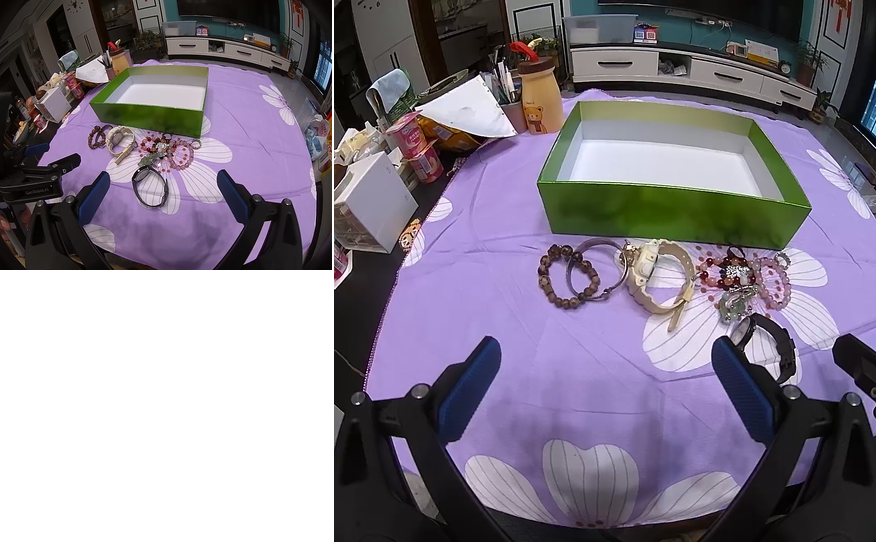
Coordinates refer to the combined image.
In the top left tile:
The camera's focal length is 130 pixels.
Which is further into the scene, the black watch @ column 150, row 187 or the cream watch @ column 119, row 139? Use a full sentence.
In terms of distance to the camera, between the black watch @ column 150, row 187 and the cream watch @ column 119, row 139 the larger belongs to the cream watch.
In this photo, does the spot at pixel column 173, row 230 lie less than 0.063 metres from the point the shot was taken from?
Nope
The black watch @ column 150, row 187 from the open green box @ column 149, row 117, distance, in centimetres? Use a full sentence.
The straight-line distance between the black watch @ column 150, row 187 and the open green box @ column 149, row 117 is 13 centimetres.
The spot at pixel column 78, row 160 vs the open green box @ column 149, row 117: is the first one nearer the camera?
Yep
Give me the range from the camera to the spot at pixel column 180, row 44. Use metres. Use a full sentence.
The range from the camera to the spot at pixel column 180, row 44 is 1.47 metres.
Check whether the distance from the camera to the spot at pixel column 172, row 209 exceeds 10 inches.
Nope
